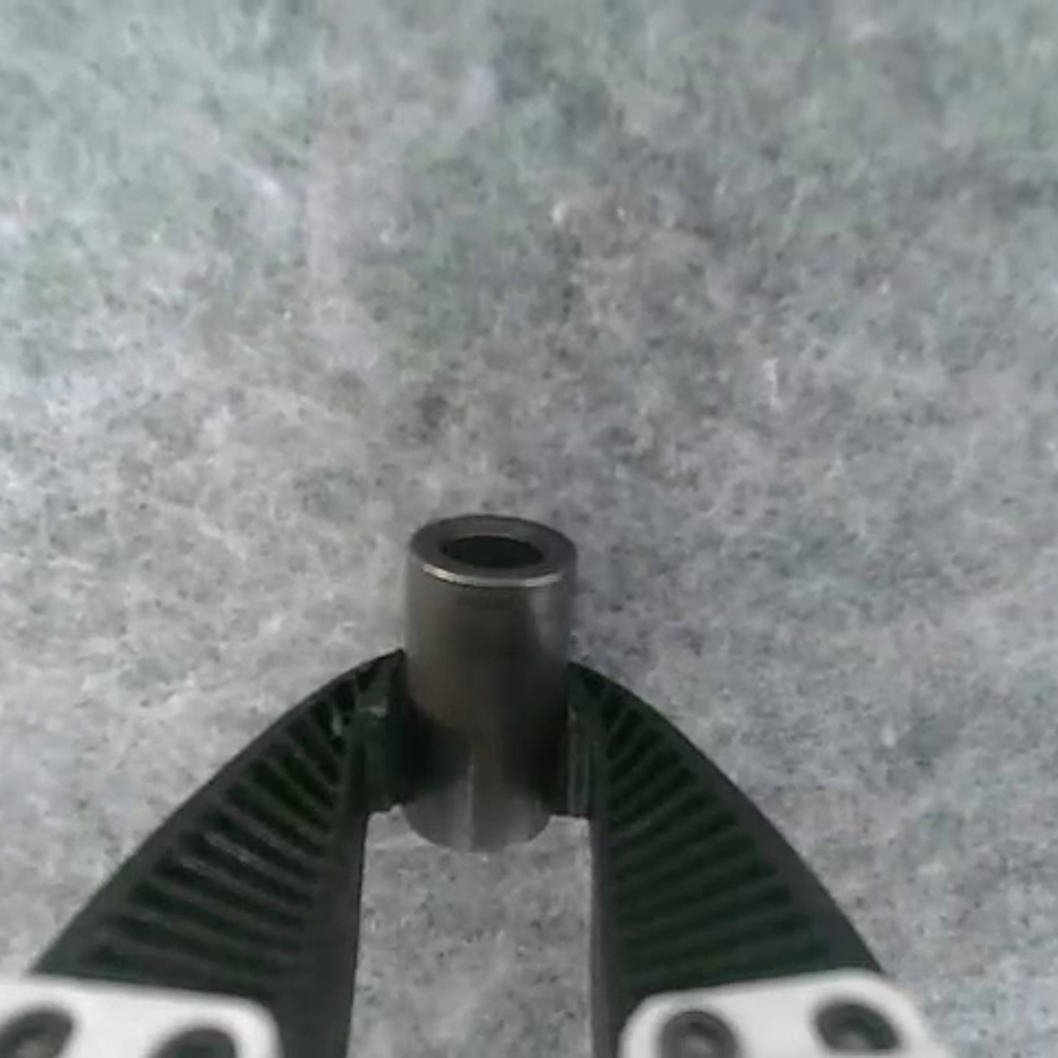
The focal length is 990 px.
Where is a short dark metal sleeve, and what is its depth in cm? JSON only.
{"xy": [490, 583], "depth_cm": 10.3}
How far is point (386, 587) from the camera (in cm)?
12.5
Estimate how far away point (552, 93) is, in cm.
10.7
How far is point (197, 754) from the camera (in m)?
0.13
